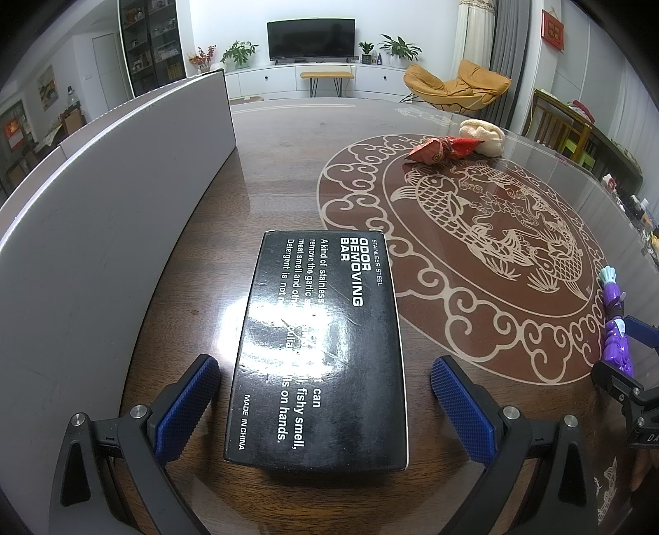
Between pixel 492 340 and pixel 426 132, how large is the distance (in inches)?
13.51

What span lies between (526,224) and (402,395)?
0.252 meters

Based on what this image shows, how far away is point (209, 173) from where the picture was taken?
0.229m

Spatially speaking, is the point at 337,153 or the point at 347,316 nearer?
the point at 347,316

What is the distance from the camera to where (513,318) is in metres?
0.145

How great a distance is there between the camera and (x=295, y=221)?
19.6cm

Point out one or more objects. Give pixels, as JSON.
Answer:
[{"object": "tall grey panel", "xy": [103, 214]}]

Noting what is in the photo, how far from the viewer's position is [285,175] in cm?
23.9

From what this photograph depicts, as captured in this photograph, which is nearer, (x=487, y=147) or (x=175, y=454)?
(x=175, y=454)

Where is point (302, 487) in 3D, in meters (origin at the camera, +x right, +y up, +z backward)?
(-0.010, -0.097, -0.093)

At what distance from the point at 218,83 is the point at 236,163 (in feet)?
0.337

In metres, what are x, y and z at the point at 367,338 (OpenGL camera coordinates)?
(0.018, -0.022, -0.101)

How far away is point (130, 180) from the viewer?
0.115 metres

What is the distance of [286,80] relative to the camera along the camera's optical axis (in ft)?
7.119

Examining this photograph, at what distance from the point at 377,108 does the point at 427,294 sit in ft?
1.402

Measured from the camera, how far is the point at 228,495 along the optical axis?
0.287 ft

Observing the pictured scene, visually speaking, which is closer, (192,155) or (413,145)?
(192,155)

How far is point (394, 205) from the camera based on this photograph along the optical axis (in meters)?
0.211
